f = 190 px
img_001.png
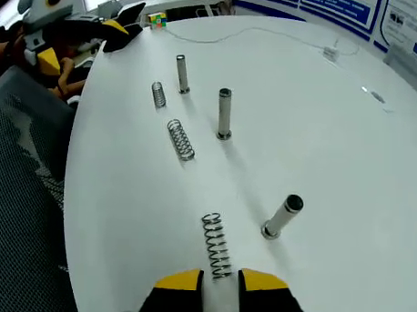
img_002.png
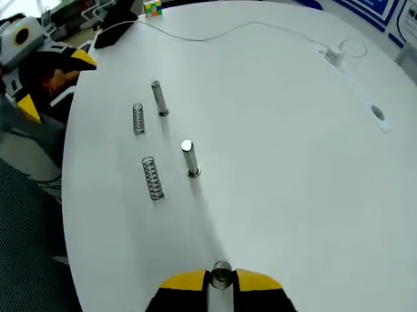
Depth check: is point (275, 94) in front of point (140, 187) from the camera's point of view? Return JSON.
{"answer": false}
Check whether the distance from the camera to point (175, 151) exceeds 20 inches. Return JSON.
{"answer": false}
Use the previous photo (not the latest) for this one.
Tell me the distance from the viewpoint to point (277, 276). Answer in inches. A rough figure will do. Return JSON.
{"answer_in": 5}
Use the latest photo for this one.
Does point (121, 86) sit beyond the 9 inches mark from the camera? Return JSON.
{"answer": true}
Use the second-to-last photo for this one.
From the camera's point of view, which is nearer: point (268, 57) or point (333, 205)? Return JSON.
{"answer": "point (333, 205)"}
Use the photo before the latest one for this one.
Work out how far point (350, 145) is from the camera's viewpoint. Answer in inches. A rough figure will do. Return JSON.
{"answer_in": 8}
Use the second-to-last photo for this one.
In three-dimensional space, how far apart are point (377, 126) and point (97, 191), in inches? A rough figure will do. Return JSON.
{"answer_in": 17}
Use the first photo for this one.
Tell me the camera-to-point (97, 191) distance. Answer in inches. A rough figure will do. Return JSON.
{"answer_in": 7}
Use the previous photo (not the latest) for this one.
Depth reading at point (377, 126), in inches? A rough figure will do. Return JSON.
{"answer_in": 9}
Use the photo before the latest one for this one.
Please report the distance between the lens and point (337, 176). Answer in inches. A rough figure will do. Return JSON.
{"answer_in": 7}
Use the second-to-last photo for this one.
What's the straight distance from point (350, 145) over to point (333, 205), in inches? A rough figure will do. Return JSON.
{"answer_in": 4}
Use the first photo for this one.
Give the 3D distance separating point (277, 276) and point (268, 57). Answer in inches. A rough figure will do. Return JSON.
{"answer_in": 15}
